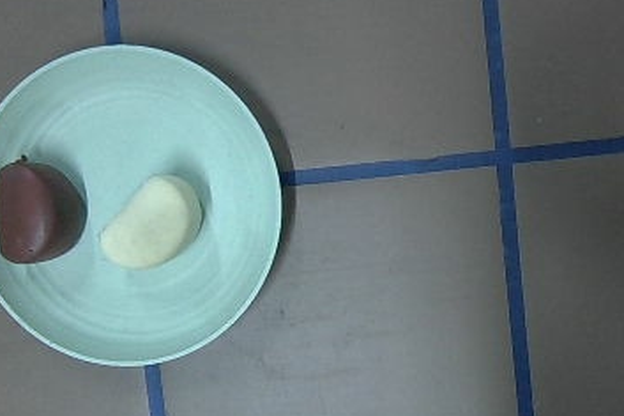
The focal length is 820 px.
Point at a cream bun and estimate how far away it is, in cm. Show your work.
Location: (152, 222)
Endpoints: (117, 263), (192, 188)
Apparent size = √((192 − 117)² + (263 − 188)²) = 106 px
Actual size ≈ 6.4 cm
Distance = focal length × actual size ÷ apparent size = 820 × 6.4 ÷ 106 = 49.5 cm
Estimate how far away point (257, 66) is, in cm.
52.8
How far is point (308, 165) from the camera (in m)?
0.531
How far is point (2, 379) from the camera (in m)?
0.549
